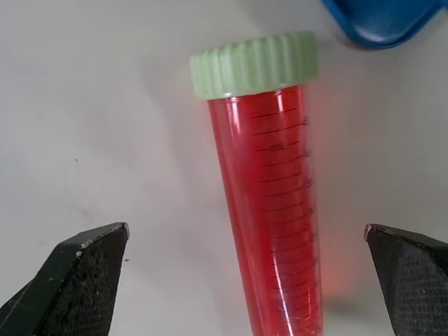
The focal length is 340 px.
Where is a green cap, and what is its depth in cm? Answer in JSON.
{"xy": [279, 61], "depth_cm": 8.6}
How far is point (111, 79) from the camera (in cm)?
10.7
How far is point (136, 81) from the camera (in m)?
0.107
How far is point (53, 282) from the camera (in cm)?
6.3
